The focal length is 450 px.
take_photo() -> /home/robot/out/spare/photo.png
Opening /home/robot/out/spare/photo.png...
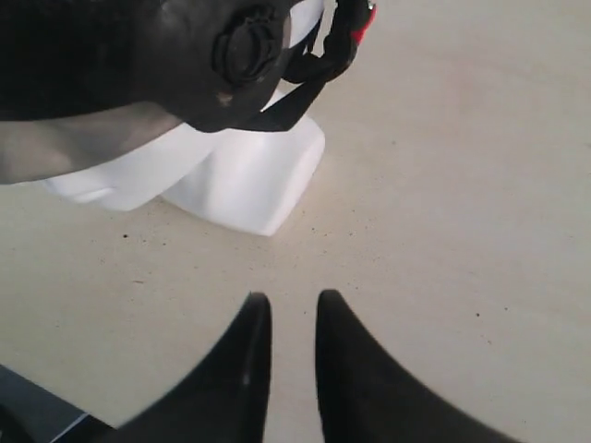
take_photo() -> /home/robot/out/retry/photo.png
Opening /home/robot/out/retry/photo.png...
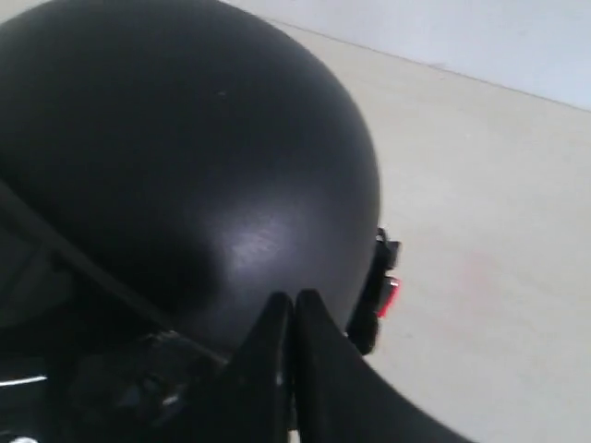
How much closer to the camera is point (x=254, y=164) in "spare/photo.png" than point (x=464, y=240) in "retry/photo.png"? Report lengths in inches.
4.2 inches.
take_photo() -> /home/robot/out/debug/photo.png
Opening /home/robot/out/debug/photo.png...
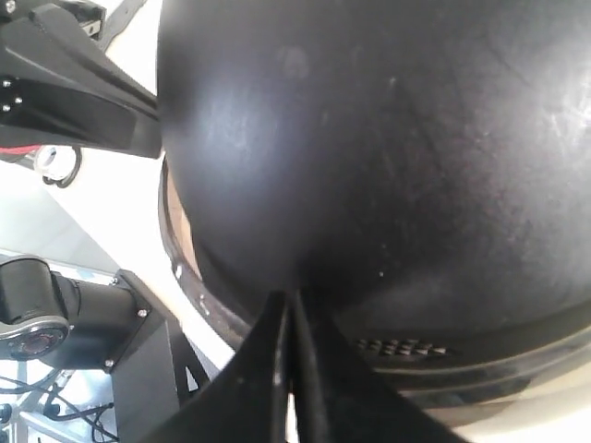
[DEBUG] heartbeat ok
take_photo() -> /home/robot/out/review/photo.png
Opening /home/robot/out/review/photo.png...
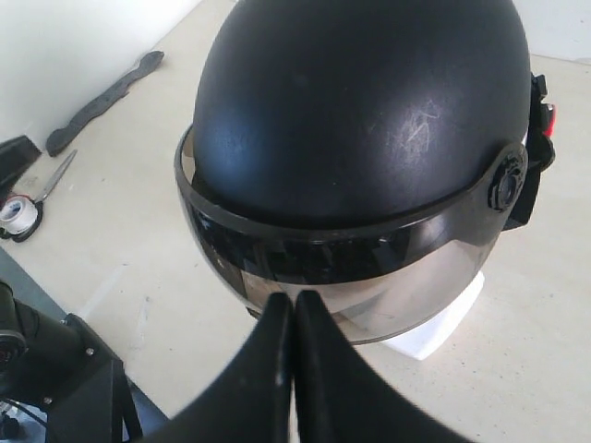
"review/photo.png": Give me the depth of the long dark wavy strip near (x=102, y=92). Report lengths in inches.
37.2 inches.
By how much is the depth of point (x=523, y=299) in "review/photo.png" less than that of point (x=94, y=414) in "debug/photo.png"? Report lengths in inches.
2.9 inches.
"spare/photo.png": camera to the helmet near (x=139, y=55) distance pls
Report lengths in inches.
5.4 inches.
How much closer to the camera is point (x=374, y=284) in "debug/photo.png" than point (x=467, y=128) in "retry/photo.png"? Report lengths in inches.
18.0 inches.
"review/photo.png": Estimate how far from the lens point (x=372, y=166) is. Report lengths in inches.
8.5 inches.
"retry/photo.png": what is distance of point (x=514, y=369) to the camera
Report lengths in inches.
17.4 inches.
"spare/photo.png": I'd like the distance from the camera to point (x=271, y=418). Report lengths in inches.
15.5 inches.
